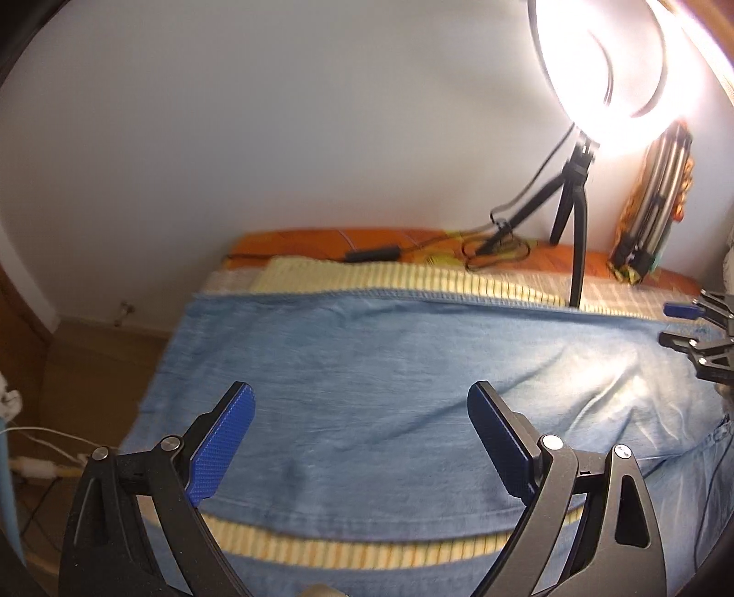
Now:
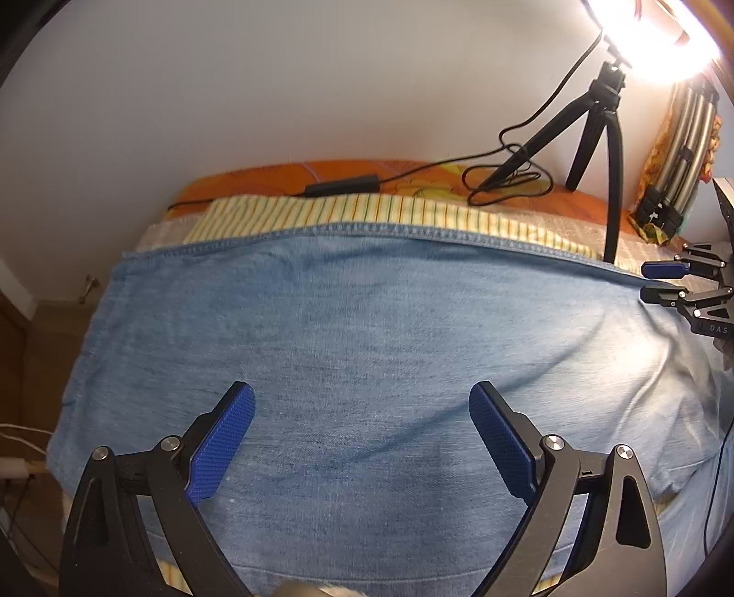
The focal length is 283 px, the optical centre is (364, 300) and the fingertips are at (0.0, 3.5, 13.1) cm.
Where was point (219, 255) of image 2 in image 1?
[287, 305]
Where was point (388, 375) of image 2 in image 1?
[409, 388]
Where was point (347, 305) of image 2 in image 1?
[382, 345]
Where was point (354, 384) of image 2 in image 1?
[388, 394]
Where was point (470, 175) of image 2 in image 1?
[467, 246]
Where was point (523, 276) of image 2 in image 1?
[501, 323]
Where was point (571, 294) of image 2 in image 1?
[539, 333]
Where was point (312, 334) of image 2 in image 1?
[360, 363]
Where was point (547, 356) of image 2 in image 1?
[513, 376]
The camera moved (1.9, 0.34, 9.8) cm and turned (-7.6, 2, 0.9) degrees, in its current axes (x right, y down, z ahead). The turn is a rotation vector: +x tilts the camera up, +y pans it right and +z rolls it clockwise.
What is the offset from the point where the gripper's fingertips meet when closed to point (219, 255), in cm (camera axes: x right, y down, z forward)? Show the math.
Match in image 1: (287, 305)
Lens distortion: too large to triangulate
Depth ≈ 20.3 cm
Right of the camera ≈ -11.5 cm
Down from the camera ≈ -3.6 cm
Offset = (right, down, depth) - fingertips = (-11.5, -3.6, 20.3) - (0.0, 3.5, 13.1) = (-11.5, -7.1, 7.2) cm
Between the fingers? no
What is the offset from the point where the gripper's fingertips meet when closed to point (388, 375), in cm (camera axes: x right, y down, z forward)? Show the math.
Match in image 1: (409, 388)
Lens distortion: too large to triangulate
Depth ≈ 14.7 cm
Right of the camera = (x - centre x) × depth / focal length = (388 - 364) × 14.7 / 283 = 1.2 cm
Down from the camera = (y - centre y) × depth / focal length = (375 - 300) × 14.7 / 283 = 3.9 cm
Offset = (right, down, depth) - fingertips = (1.2, 3.9, 14.7) - (0.0, 3.5, 13.1) = (1.2, 0.4, 1.6) cm
Between the fingers? maybe
